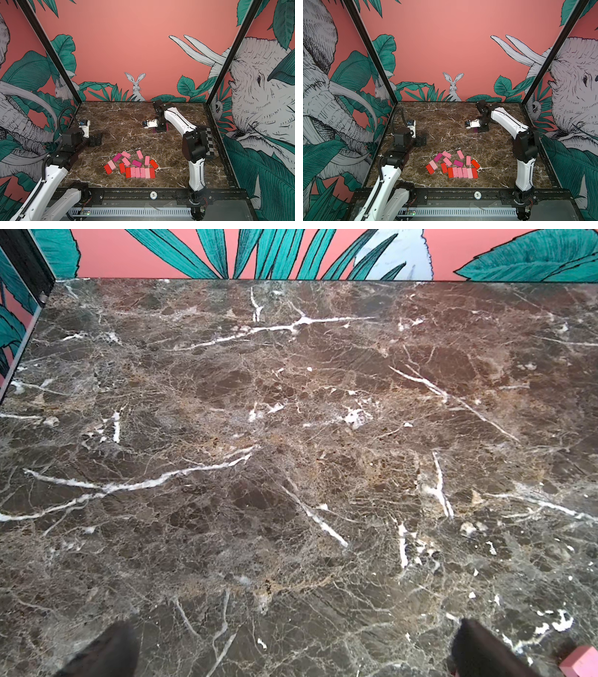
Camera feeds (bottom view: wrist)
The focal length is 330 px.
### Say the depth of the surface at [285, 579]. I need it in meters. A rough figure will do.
0.29 m.

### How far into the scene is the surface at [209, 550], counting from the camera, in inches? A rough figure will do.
12 in.

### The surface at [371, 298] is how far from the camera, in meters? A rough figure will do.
0.50 m.

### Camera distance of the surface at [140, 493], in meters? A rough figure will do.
0.32 m.

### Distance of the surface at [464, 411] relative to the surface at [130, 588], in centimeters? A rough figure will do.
40 cm.

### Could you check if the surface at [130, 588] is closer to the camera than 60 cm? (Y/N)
Y.

